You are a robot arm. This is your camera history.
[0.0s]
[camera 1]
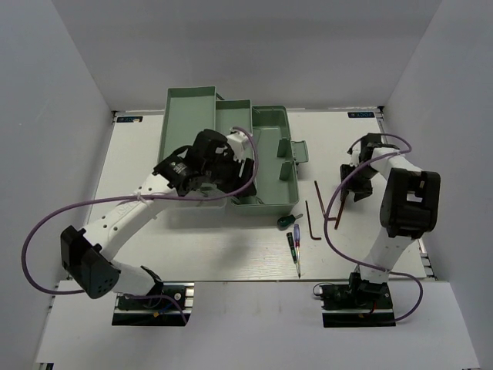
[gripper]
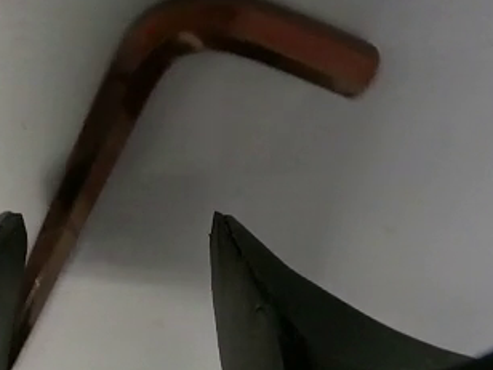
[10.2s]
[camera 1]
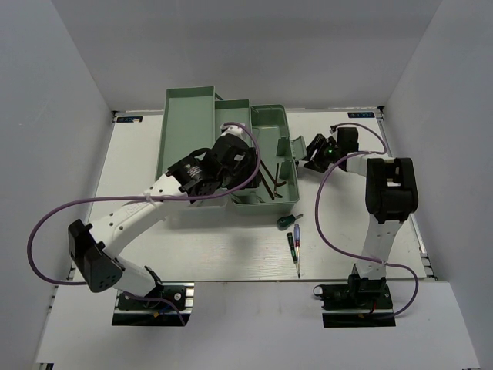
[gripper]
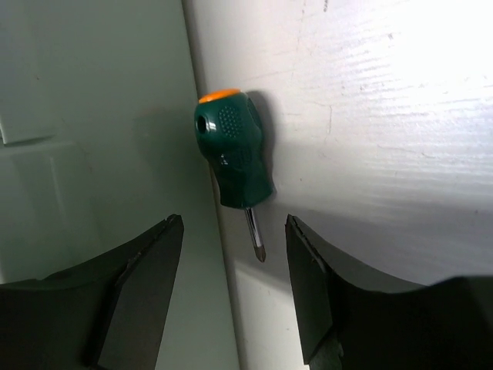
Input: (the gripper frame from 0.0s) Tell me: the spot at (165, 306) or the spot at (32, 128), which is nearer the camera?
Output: the spot at (32, 128)
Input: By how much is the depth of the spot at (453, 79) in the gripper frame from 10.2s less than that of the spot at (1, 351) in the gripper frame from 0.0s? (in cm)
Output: 2.7 cm
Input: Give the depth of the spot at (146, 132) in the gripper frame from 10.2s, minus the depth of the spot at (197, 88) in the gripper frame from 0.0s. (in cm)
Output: 2.5 cm
